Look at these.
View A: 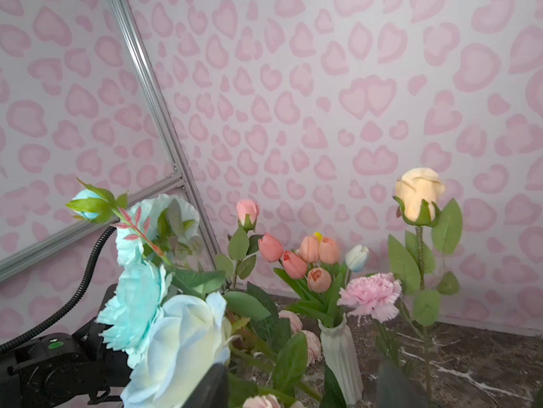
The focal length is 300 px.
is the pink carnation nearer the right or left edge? Right
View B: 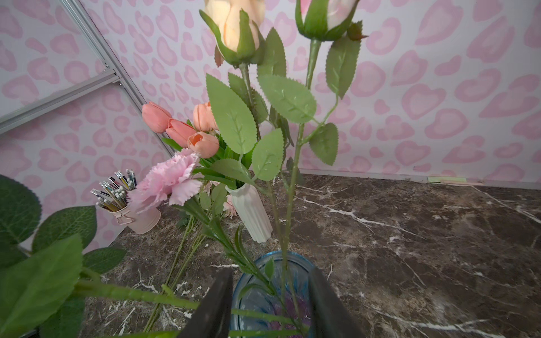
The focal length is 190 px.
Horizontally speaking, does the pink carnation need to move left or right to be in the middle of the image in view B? Right
